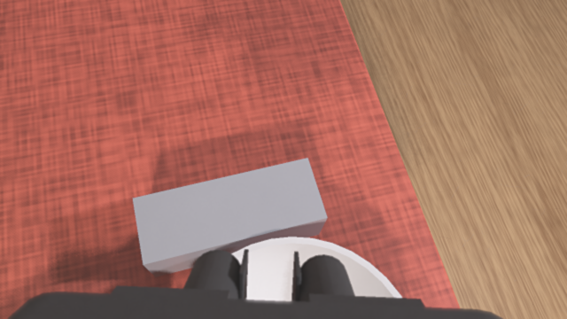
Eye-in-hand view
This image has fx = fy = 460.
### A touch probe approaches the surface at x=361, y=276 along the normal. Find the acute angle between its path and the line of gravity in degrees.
70

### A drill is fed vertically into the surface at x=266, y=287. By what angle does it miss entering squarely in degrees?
43

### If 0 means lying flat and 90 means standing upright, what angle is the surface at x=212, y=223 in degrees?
0

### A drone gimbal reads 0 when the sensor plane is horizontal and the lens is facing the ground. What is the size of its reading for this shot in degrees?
25

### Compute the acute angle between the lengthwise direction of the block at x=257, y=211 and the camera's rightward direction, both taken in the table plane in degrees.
16

